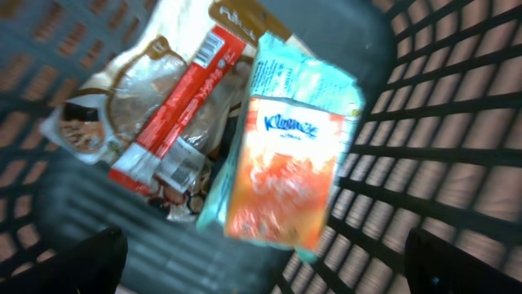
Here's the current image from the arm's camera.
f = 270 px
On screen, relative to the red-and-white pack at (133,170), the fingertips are lower.
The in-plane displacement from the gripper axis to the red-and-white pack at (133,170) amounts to 102 mm left and 36 mm down.
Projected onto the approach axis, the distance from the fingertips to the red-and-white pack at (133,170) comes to 109 mm.
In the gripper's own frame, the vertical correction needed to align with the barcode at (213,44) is 51 mm up.
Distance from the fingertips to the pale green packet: 84 mm.
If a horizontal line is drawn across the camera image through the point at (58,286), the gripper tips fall above it.
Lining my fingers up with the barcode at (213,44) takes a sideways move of 44 mm left.
